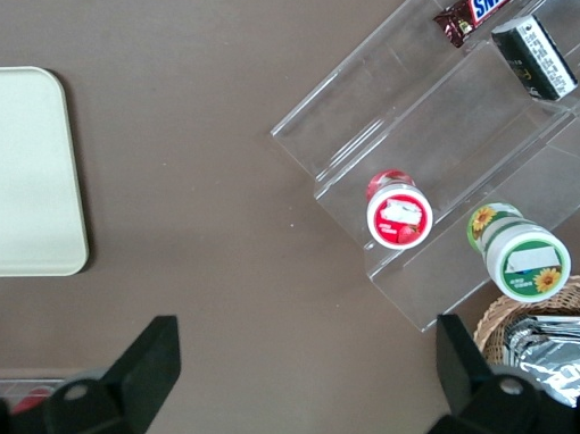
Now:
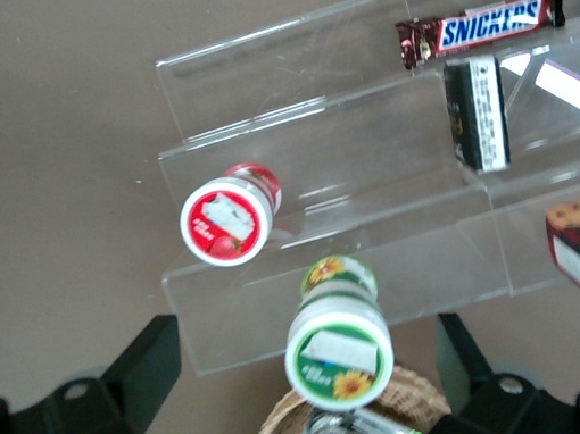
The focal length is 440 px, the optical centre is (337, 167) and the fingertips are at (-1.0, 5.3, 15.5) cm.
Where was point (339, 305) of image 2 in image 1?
[514, 232]
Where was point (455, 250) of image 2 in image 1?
[566, 163]
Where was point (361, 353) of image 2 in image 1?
[544, 256]
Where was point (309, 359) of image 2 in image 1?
[512, 274]
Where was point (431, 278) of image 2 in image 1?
[558, 191]
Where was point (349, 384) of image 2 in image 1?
[545, 279]
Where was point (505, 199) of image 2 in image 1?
out of view
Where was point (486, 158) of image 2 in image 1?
[558, 88]
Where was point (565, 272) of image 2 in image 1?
out of view
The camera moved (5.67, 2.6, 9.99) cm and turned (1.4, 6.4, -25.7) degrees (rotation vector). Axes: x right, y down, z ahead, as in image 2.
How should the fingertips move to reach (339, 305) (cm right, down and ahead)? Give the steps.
Same point in image 1: (514, 232)
Lens distortion: small
With the camera's turn undone = (514, 232) rotated by (-1.4, -6.4, 25.7) degrees = (415, 298)
Parallax in x = 415 - 339 = 76 px
Pixels from centre = 415 - 337 = 78 px
Depth = (focal length * move right - pixels from centre * move ahead) / parallax = (440 * 5.67 - 78 * 9.99) / 76 = (2494.8 - 779.22) / 76 = 1715.58 / 76 = 22.6 cm
Right of the camera = (x - centre x) * depth / focal length = (339 - 337) * 22.6 / 440 = 0.1 cm
Down from the camera = (y - centre y) * depth / focal length = (305 - 167) * 22.6 / 440 = 7.1 cm
Offset = (right, down, depth) - fingertips = (0.1, 7.1, 22.6) - (-1.0, 5.3, 15.5) = (1.1, 1.8, 7.1) cm
Between the fingers? no
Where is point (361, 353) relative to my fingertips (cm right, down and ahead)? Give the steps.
Same point in image 1: (544, 256)
Lens distortion: small
With the camera's turn undone = (544, 256) rotated by (-1.4, -6.4, 25.7) degrees = (431, 331)
Parallax in x = 431 - 361 = 70 px
Pixels from centre = 431 - 337 = 94 px
Depth = (focal length * move right - pixels from centre * move ahead) / parallax = (440 * 5.67 - 94 * 9.99) / 70 = (2494.8 - 939.06) / 70 = 1555.74 / 70 = 22.2 cm
Right of the camera = (x - centre x) * depth / focal length = (361 - 337) * 22.2 / 440 = 1.2 cm
Down from the camera = (y - centre y) * depth / focal length = (353 - 167) * 22.2 / 440 = 9.4 cm
Offset = (right, down, depth) - fingertips = (1.2, 9.4, 22.2) - (-1.0, 5.3, 15.5) = (2.2, 4.1, 6.7) cm
Between the fingers? no
